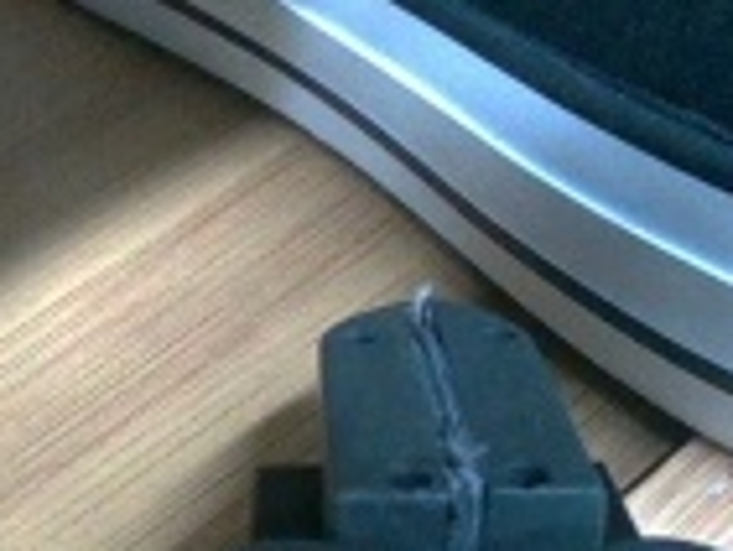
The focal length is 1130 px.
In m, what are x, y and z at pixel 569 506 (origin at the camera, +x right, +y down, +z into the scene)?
(0.013, 0.015, 0.072)

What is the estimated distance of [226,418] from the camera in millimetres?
118

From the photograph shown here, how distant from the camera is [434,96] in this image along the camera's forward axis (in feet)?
0.37

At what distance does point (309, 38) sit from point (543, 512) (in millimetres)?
67

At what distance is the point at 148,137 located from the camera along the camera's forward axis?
14.5 centimetres

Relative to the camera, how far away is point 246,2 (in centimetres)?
12.7

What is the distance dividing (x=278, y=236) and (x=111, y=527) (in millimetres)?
40

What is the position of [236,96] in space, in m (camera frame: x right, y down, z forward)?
(-0.017, -0.023, 0.149)

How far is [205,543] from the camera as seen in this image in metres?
0.11

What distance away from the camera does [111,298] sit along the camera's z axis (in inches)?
5.10

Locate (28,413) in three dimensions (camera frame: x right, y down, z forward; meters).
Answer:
(-0.037, 0.015, 0.120)

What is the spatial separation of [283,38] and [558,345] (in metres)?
0.04

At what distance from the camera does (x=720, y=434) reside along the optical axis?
10.8cm

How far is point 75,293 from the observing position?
13.0 cm

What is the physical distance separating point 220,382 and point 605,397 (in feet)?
0.13

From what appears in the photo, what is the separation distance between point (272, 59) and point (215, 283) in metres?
0.03

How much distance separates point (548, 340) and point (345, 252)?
0.085 feet

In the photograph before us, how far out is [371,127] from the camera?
0.407 ft
